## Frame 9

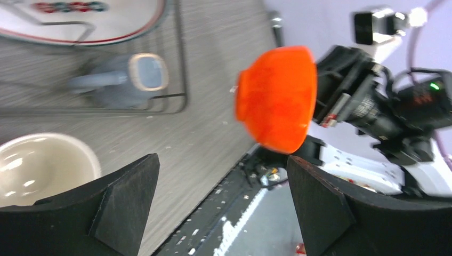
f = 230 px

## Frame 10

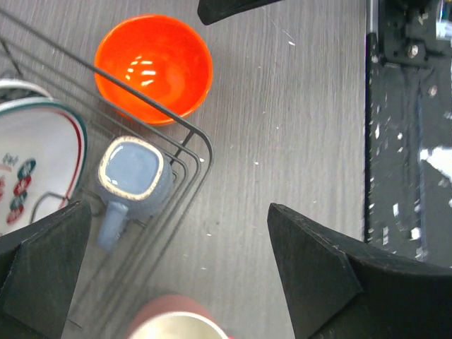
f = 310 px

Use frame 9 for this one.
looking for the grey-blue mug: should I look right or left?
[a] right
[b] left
[b] left
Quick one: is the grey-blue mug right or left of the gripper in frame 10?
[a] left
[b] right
[a] left
